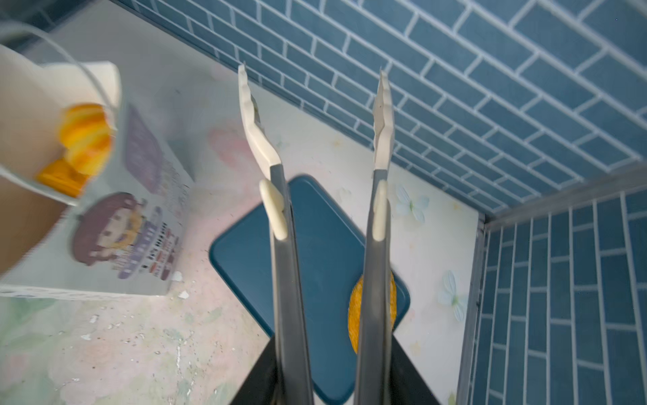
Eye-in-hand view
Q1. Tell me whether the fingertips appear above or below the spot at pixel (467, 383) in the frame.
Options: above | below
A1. above

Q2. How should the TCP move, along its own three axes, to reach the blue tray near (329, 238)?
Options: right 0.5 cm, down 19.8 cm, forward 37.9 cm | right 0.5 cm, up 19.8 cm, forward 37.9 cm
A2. right 0.5 cm, down 19.8 cm, forward 37.9 cm

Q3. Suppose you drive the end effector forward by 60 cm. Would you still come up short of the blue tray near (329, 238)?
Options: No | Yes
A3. No

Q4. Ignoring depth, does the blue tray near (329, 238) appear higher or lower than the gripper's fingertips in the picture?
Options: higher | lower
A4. higher

